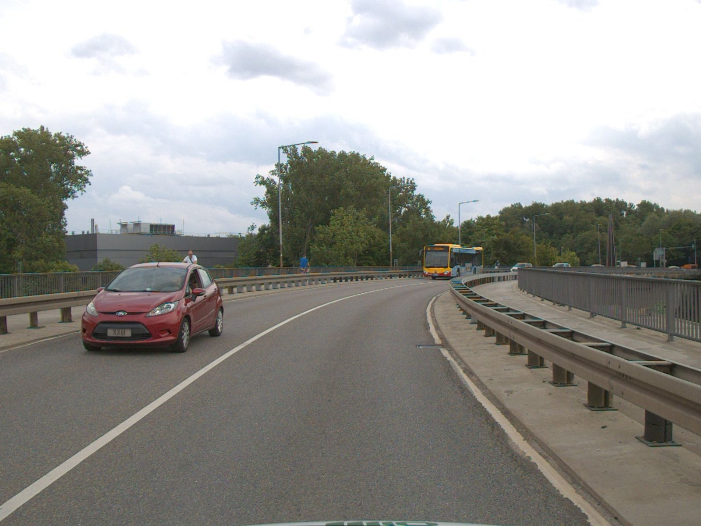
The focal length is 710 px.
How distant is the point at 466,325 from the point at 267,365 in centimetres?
668

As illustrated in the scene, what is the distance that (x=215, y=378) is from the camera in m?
8.90

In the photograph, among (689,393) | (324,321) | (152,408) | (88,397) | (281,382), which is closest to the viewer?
(689,393)

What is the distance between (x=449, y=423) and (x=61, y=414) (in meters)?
3.73

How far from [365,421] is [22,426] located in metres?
3.08

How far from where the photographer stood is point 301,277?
127ft

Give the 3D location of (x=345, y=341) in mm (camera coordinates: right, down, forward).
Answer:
(-96, 1401, 13268)

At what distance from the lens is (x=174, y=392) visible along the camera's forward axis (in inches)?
312

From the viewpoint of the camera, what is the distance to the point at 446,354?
11542 millimetres

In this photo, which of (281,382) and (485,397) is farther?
(281,382)

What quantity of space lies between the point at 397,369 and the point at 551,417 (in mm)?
3599

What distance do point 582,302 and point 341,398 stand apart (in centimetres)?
1174

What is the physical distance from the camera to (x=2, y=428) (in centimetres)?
621

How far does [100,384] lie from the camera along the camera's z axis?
8.47 metres

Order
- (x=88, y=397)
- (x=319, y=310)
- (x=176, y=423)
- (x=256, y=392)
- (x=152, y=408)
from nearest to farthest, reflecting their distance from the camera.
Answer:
(x=176, y=423) < (x=152, y=408) < (x=88, y=397) < (x=256, y=392) < (x=319, y=310)

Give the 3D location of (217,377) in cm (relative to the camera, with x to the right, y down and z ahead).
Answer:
(-171, 140, 911)

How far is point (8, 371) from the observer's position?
9.31m

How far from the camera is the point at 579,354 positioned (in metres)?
7.00

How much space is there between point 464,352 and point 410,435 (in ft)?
17.7

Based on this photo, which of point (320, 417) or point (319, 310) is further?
point (319, 310)

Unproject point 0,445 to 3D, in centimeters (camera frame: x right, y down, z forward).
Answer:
(-281, 139, 567)

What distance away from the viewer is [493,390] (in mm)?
8252

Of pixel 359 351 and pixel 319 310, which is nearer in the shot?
pixel 359 351
